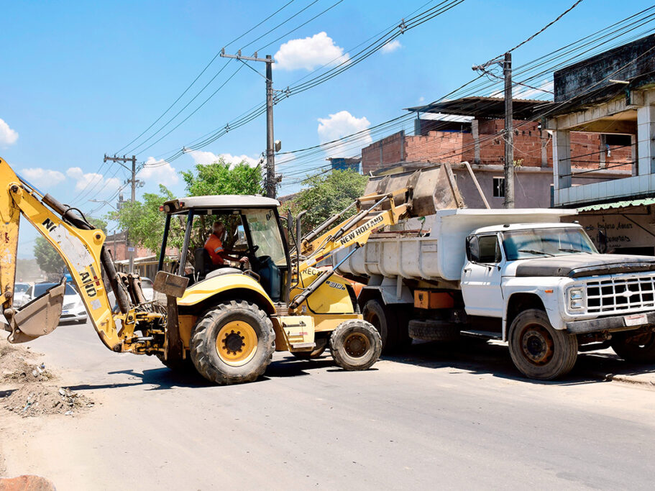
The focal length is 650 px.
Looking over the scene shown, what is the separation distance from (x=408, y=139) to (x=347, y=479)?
30554 mm

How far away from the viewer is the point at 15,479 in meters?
4.15

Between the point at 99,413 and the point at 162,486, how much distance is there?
3.15m

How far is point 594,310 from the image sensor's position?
9.44 m

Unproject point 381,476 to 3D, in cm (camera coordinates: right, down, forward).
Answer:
(45, 192, 541)

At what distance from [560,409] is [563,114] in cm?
1529

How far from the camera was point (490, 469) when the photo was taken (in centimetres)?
552

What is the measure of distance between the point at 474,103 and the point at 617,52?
10.8m

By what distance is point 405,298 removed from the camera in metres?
13.7

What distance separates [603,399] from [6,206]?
8638 mm

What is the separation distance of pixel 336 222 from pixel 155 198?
97.3ft

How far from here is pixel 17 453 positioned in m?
6.43

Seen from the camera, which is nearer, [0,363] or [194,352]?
[194,352]

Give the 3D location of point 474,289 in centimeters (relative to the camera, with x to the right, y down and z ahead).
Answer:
(255, 76, 1128)

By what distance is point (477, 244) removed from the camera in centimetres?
1132

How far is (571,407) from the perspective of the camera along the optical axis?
796 cm

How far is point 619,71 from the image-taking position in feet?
63.6

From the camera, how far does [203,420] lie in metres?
7.59

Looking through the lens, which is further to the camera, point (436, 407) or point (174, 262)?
point (174, 262)

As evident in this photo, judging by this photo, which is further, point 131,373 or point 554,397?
point 131,373

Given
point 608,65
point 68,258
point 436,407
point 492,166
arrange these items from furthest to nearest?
point 492,166 > point 608,65 > point 68,258 > point 436,407

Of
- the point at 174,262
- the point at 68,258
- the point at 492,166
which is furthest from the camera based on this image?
the point at 492,166

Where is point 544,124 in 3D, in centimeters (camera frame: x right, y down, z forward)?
(731, -407, 2184)
